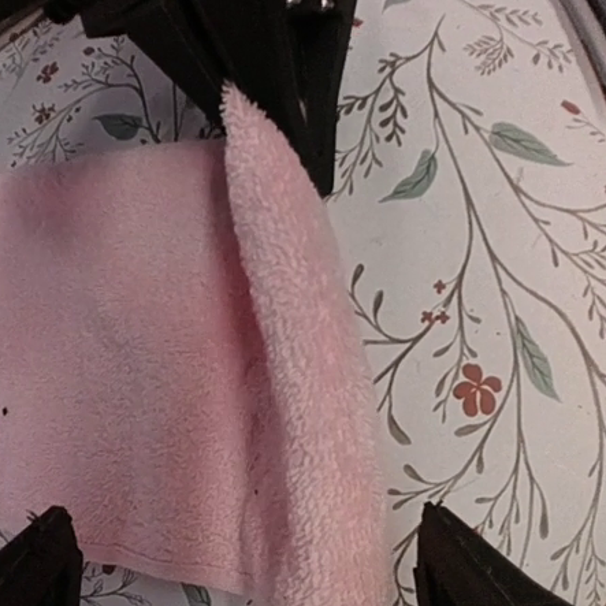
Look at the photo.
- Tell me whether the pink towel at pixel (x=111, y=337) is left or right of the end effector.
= left
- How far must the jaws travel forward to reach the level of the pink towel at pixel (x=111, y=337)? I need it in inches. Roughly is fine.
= 3
